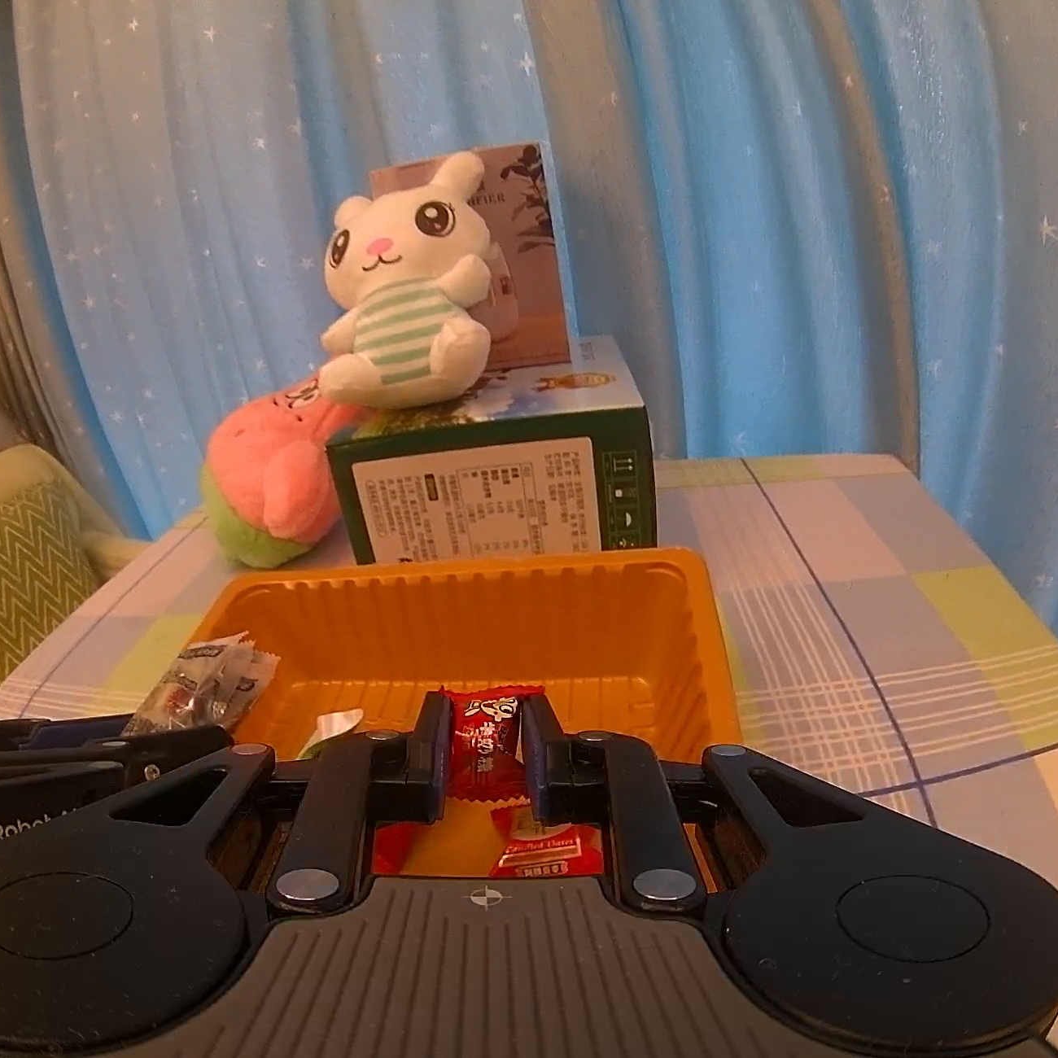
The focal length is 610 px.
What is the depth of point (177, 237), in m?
0.810
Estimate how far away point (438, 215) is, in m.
0.354
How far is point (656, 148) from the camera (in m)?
0.479
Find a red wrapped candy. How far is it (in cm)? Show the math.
Position in the image: (487, 741)
Opposite edges: (490, 688), (499, 803)
Apparent size = √((499 - 490)² + (803 - 688)²) = 115 px
True size ≈ 2.5 cm
Depth = focal length × true size / apparent size = 610 × 2.5 / 115 = 13.3 cm
